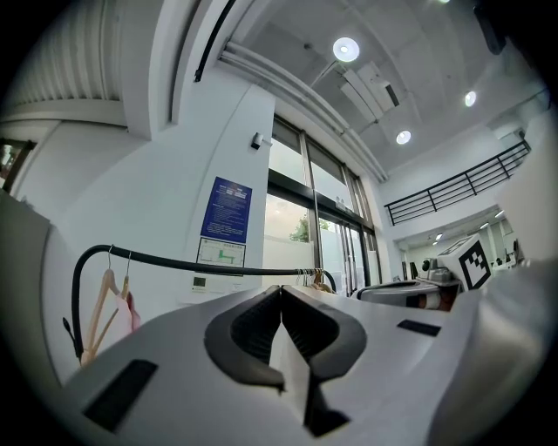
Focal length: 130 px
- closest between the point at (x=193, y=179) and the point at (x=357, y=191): The point at (x=193, y=179).
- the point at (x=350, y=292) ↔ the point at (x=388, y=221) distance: 12.5 ft.
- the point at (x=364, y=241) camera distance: 9.3 ft.
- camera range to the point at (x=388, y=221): 13.5 ft.
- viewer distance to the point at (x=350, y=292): 6.4 ft.
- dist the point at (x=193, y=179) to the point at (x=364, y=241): 11.3 ft.
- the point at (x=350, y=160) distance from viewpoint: 12.1 ft.
